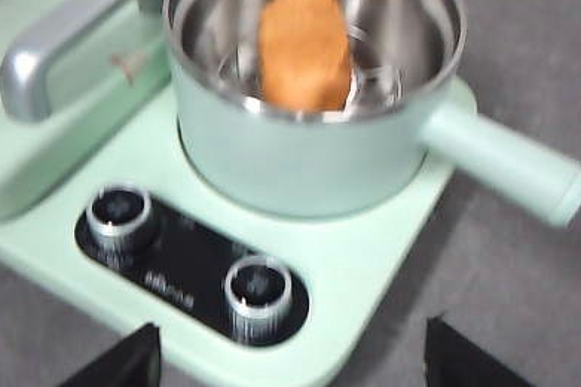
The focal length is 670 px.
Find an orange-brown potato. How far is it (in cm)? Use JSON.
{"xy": [302, 27], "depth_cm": 34.3}
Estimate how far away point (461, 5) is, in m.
0.35
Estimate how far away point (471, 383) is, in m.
0.10
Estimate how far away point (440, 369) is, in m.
0.11
